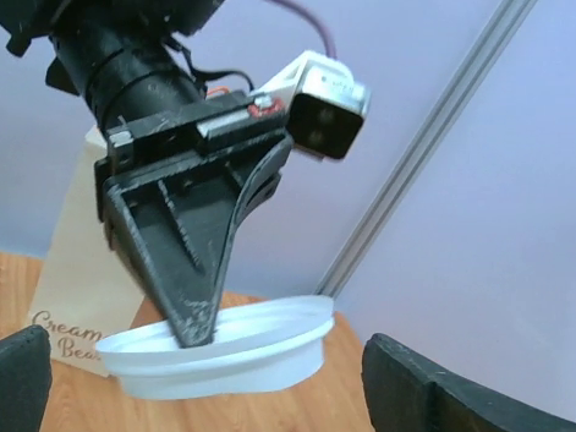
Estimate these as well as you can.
Q: Estimate the distance between the fingertips and the white lid at pixel x=263, y=355. (Unit: millimetres) Digits only.
A: 20
